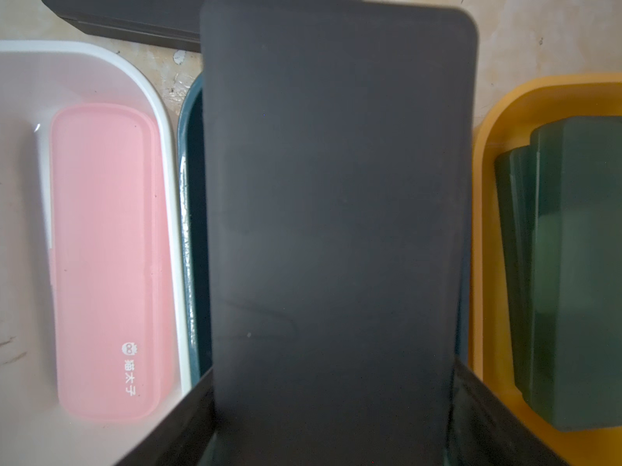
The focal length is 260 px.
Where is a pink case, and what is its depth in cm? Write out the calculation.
Pixel: (110, 275)
Endpoints: (100, 103), (120, 420)
Apparent size = sqrt((120 - 100)^2 + (420 - 103)^2) = 318 px
True size ≈ 21.4 cm
Distance = focal length * true size / apparent size = 260 * 21.4 / 318 = 17.5 cm
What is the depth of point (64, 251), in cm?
18.2
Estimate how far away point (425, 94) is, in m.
0.067
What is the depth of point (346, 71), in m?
0.066
